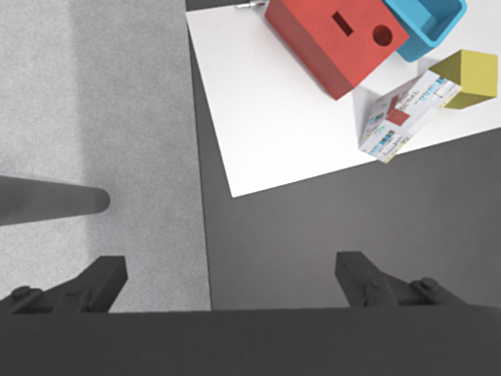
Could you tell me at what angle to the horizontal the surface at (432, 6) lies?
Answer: About 89°.
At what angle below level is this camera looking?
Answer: About 80°.
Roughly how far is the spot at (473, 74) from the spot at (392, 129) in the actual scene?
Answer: About 12.5 centimetres.
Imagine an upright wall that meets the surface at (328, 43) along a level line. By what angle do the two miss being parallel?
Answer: About 90°.
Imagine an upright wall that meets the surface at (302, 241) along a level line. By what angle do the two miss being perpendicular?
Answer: About 0°.
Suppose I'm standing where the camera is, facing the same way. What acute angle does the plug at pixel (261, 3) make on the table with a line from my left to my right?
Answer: About 14°.
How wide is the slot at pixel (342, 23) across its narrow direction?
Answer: About 1.1 centimetres.
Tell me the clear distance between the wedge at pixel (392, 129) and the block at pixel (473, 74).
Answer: About 4.1 centimetres.
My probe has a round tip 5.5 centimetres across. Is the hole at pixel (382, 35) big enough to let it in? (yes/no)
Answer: No.
